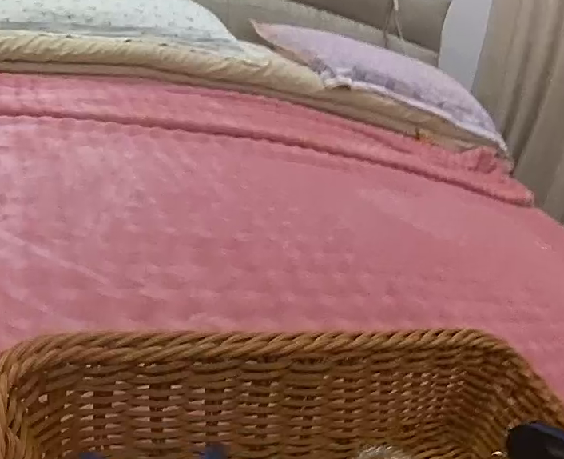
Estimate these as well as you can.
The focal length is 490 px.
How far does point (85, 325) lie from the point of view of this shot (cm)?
Looks like 27.3 cm.
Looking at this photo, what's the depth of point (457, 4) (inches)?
Close to 81.4 in.
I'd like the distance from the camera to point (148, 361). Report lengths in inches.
It's roughly 7.0 in from the lens.
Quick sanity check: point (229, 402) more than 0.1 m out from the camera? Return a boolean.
True
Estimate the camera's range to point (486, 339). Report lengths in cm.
Maybe 27.1 cm.
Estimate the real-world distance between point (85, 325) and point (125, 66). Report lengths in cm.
78.0 cm or so.
